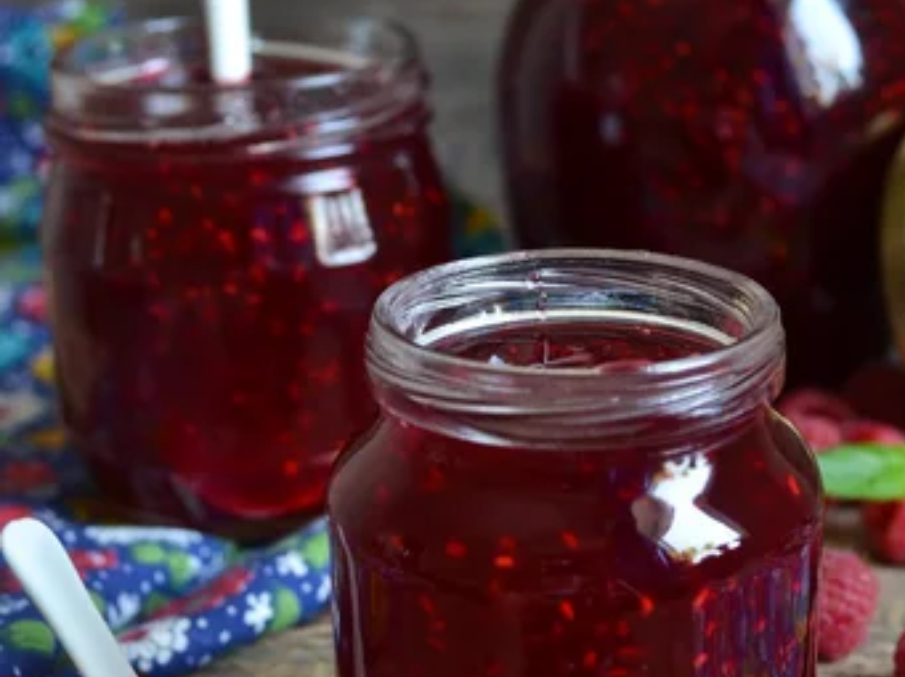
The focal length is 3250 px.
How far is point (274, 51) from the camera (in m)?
0.68
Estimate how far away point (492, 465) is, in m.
0.49
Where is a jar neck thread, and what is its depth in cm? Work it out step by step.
Position in the image: (574, 298)
Endpoints: (367, 351), (781, 351)
Size in the image = 781 - 367 = 414 px
Physical size ≈ 6.4 cm
Distance from the camera = focal length · physical size / size in the image = 3250 · 6.4 / 414 = 50.2 cm
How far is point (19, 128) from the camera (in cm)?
79.9
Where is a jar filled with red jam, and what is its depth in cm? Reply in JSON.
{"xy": [574, 609], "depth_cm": 47.8}
